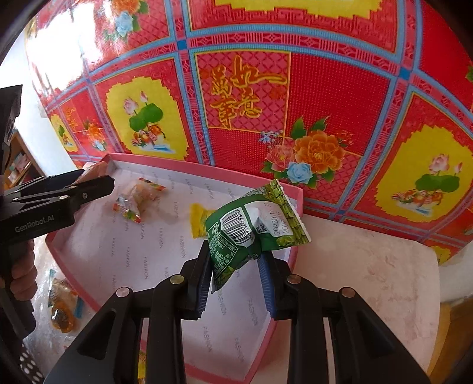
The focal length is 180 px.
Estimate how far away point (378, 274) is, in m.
0.12
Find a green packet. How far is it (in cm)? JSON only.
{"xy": [260, 221], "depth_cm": 9.3}
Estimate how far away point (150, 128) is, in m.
0.17
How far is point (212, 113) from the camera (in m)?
0.13
